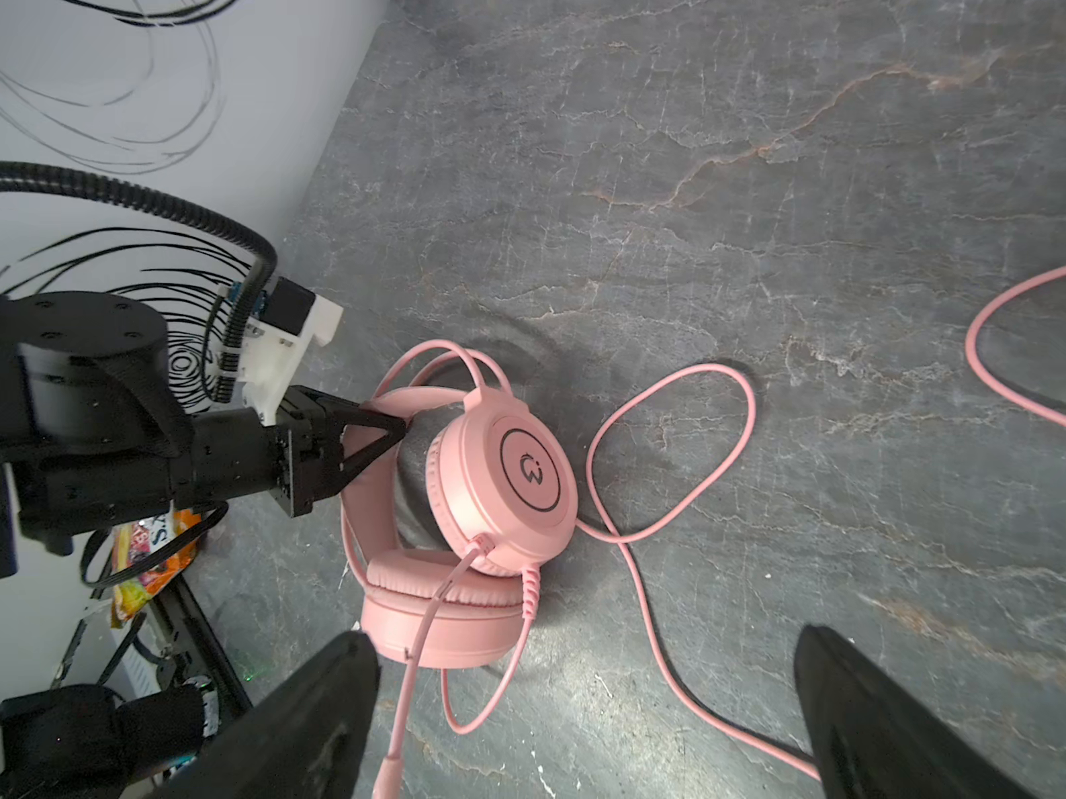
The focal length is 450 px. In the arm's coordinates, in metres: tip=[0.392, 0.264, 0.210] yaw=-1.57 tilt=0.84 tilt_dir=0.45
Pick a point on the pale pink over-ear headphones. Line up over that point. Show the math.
Pale pink over-ear headphones: at (444, 616)
Spot straight below the gripper: (723, 568)
Error right in the image: about -0.141 m
Error up in the image: about -0.022 m
Image right, in the arm's axes = (cos(yaw), sin(yaw)) = (cos(-1.57), sin(-1.57)) = (0.001, -1.000)
Image up, in the arm's axes = (-sin(yaw), cos(yaw)) = (1.000, 0.001)
Move = error right * image right + error up * image up = -0.141 * (0.001, -1.000) + (-0.022) * (1.000, 0.001) = (-0.022, 0.141) m
New position = tip + move = (0.392, 0.264) + (-0.022, 0.141) = (0.370, 0.405) m
Distance to move = sqrt((-0.022)^2 + 0.141^2) = 0.143 m
Already lined up (within 0.02 m)? 0.143 >= 0.02, so no
